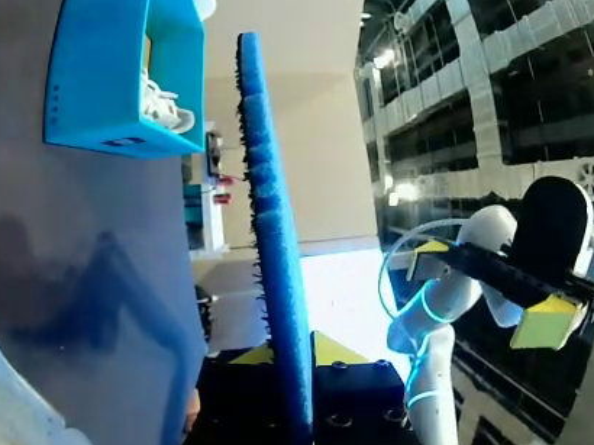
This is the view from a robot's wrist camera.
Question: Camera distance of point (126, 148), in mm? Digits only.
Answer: 429

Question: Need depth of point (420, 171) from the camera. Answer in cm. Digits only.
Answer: 568.4

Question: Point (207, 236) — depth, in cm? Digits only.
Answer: 173.8

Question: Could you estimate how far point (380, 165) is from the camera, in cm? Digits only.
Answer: 685.5

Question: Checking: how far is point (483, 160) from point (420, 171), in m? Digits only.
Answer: 1.680

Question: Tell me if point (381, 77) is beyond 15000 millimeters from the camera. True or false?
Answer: false

